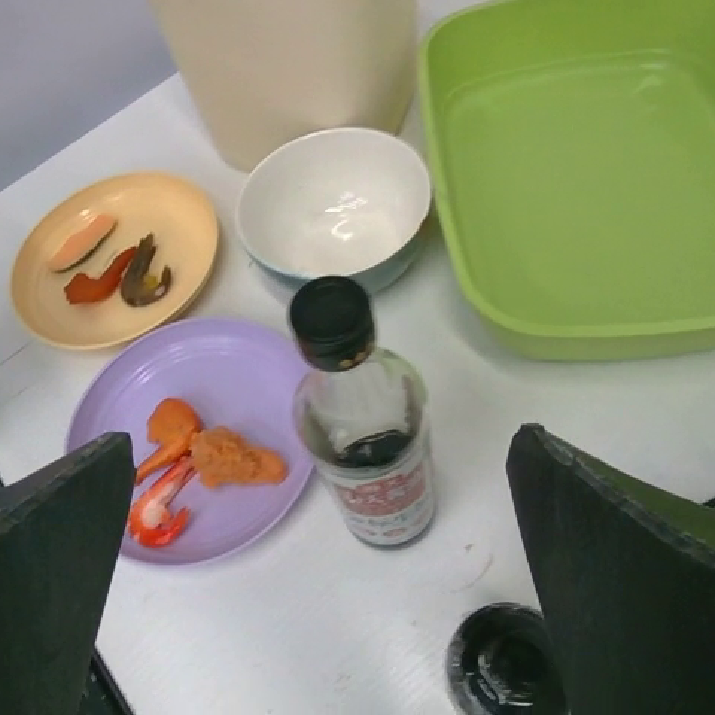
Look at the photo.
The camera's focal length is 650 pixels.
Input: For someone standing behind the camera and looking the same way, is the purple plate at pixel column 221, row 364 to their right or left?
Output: Left
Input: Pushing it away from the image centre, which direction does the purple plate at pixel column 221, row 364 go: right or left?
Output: Left
